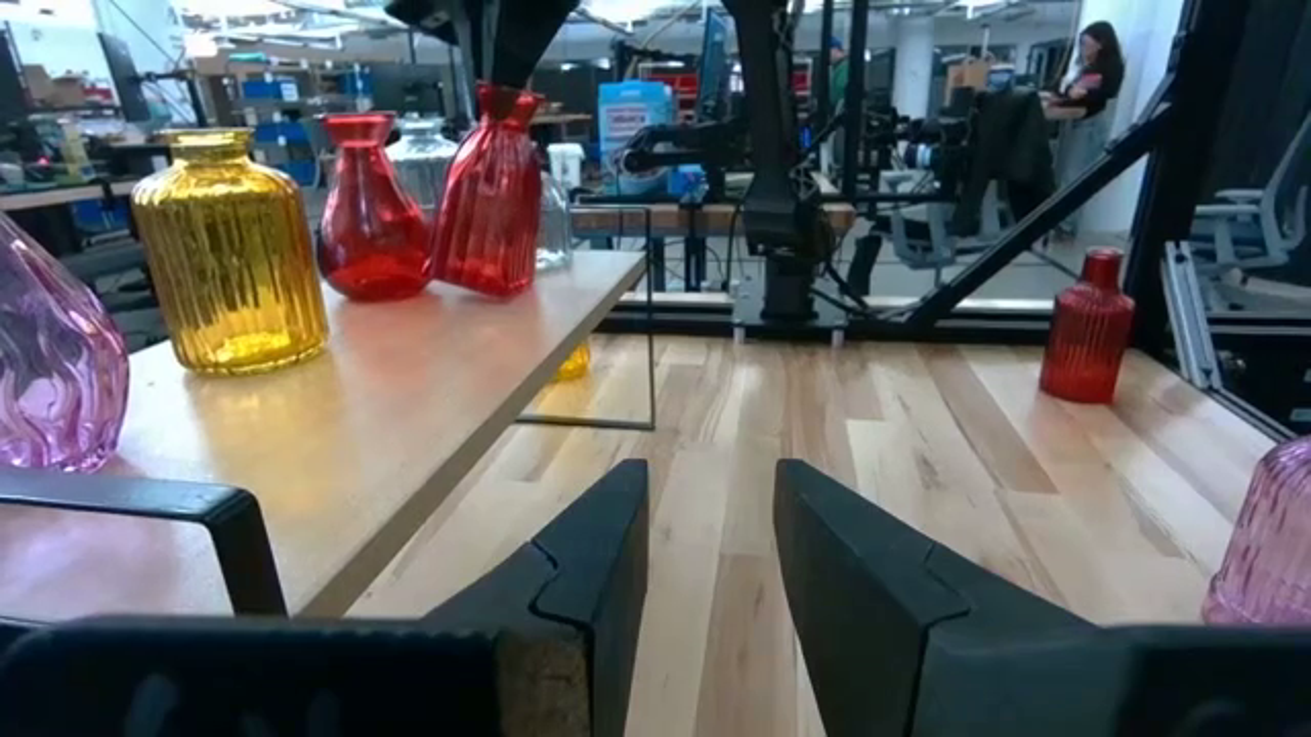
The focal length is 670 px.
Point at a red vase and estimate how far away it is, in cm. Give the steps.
Location: (375, 248)
Edge pixels: (373, 113), (373, 299)
Span in the image = 299 - 113 = 186 px
True span ≈ 10.2 cm
Distance from the camera = focal length · true span / span in the image = 670 · 10.2 / 186 = 36.7 cm
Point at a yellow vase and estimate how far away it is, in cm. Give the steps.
Location: (216, 207)
Edge pixels: (196, 131), (264, 370)
Span in the image = √((264 - 196)² + (370 - 131)²) = 248 px
True span ≈ 9.5 cm
Distance from the camera = focal length · true span / span in the image = 670 · 9.5 / 248 = 25.7 cm
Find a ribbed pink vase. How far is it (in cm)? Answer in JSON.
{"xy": [62, 340], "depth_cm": 18.9}
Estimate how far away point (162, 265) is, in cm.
25.1
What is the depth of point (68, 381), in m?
0.19
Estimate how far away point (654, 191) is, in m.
1.94
